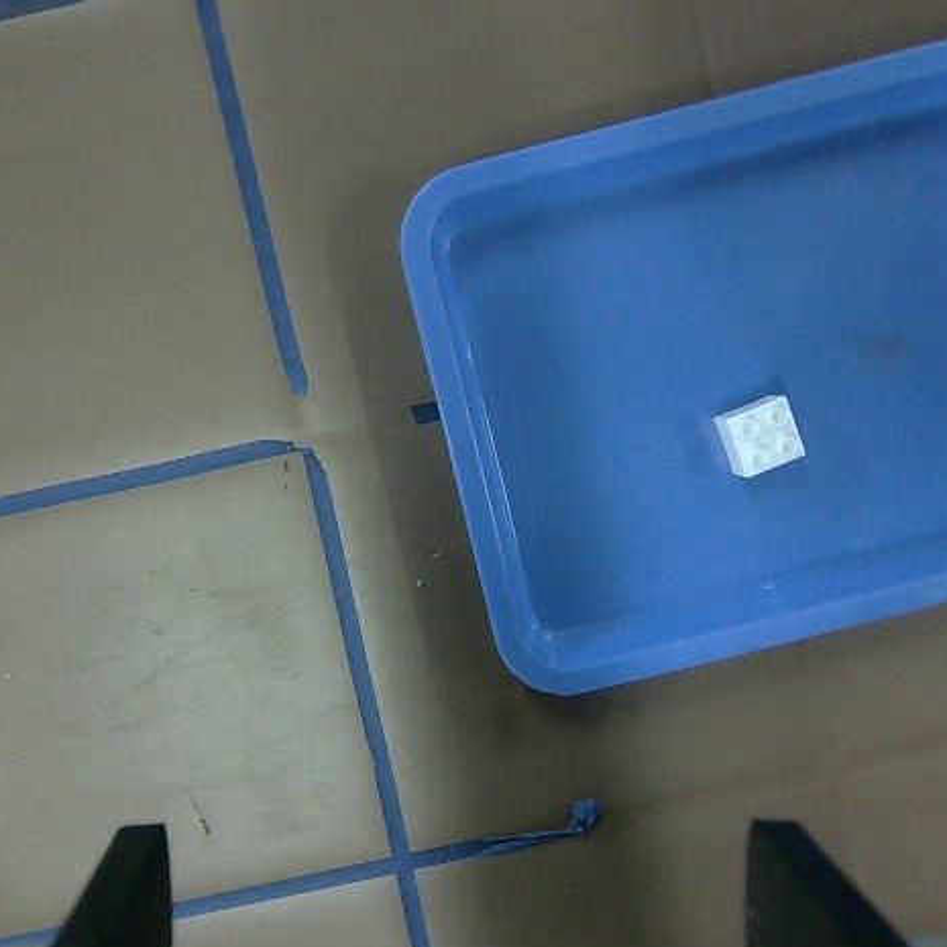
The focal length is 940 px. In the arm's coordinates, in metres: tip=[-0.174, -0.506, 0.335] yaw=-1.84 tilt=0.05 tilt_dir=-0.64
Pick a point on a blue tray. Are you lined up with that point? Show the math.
Blue tray: at (813, 239)
Where the gripper would land: (408, 554)
Gap right in the image: about 0.213 m
Gap up in the image: about 0.159 m
Image right, in the arm's axes = (cos(yaw), sin(yaw)) = (cos(-1.84), sin(-1.84)) = (-0.266, -0.964)
Image up, in the arm's axes = (-sin(yaw), cos(yaw)) = (0.964, -0.266)
Move = gap right * image right + gap up * image up = 0.213 * (-0.266, -0.964) + 0.159 * (0.964, -0.266) = (0.097, -0.248) m
New position = tip + move = (-0.174, -0.506) + (0.097, -0.248) = (-0.077, -0.754) m
Distance to move = sqrt(0.097^2 + (-0.248)^2) = 0.266 m
Lined up (within 0.02 m)? 0.266 >= 0.02, so no
